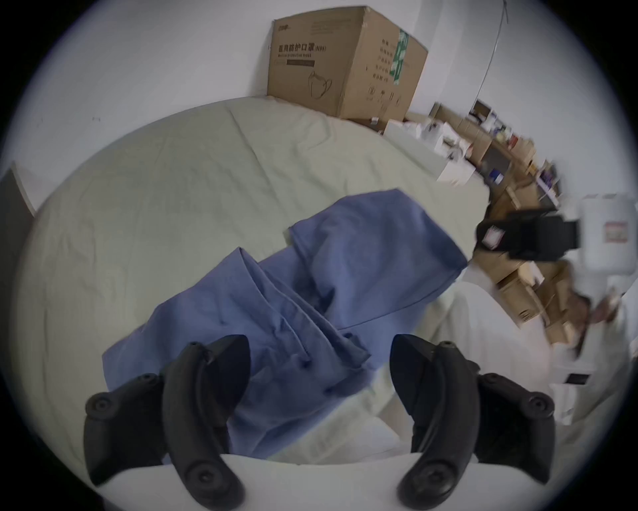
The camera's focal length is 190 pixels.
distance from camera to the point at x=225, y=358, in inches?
3.0 in.
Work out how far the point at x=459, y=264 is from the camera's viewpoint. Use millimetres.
Estimated at 192 mm.
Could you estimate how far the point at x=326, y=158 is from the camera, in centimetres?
About 35.2 cm.
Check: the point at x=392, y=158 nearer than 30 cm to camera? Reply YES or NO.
NO
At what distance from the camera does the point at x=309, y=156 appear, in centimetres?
The point at x=309, y=156 sits about 34.5 cm away.
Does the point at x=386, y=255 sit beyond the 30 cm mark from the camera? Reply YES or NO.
NO
